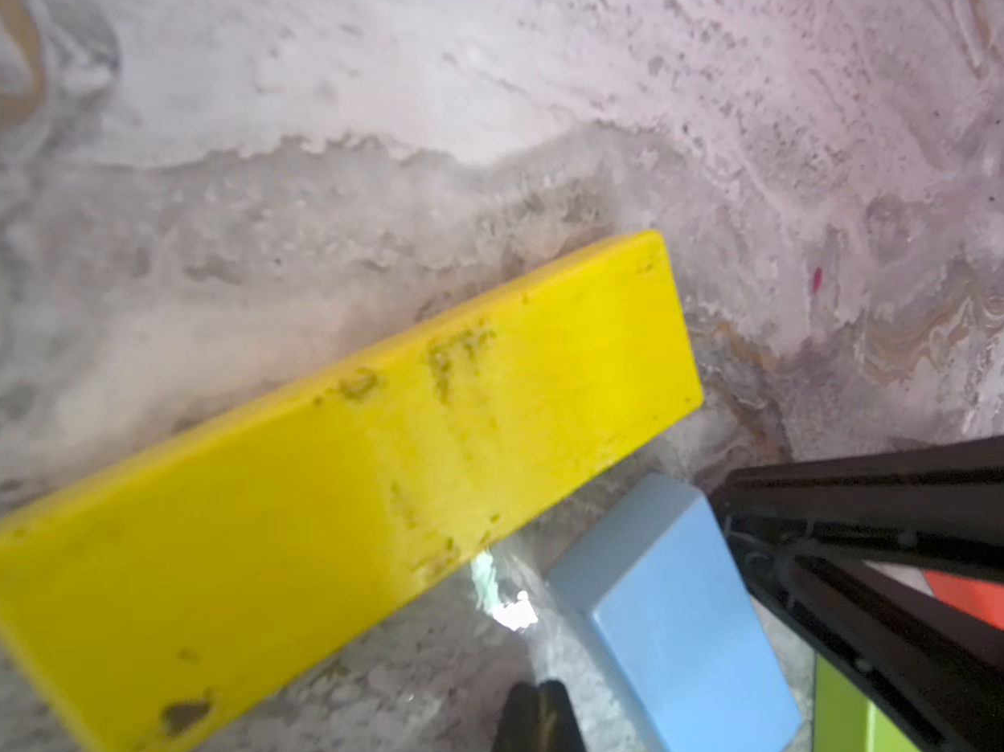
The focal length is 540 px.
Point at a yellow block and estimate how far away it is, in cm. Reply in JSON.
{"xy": [324, 503], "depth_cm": 6.3}
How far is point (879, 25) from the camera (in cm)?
12.3
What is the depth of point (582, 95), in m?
0.089
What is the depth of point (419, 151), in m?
0.078
